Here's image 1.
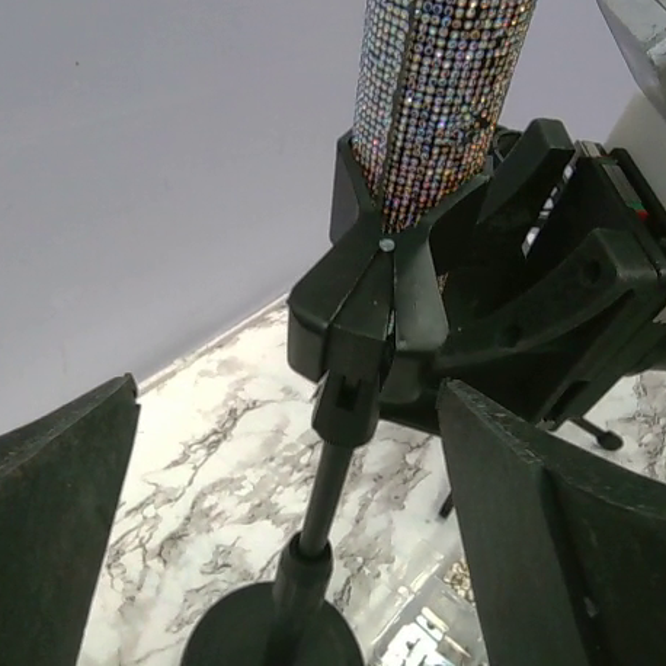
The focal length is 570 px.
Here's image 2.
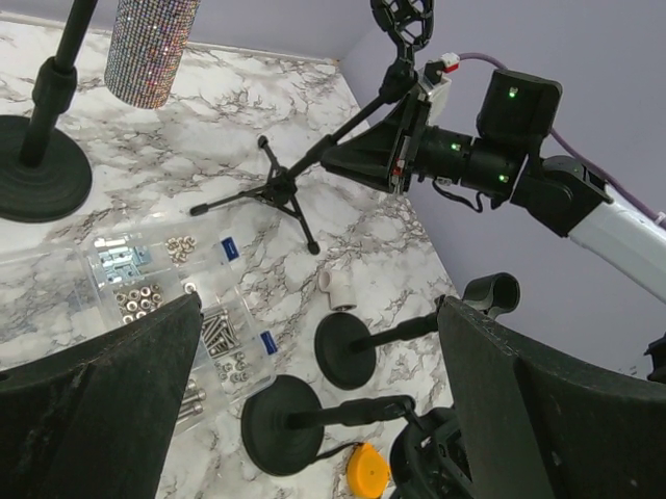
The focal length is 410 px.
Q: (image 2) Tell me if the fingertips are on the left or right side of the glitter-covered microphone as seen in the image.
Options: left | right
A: right
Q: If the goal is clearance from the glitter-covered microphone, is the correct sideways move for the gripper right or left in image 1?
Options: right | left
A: left
